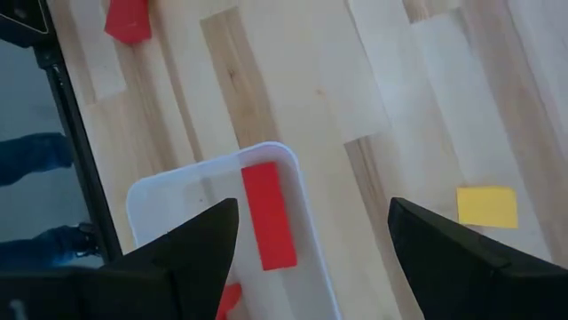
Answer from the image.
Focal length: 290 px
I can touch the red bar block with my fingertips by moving twenty-six millimetres left, seventy-eight millimetres down and one hundred twenty-four millimetres forward.
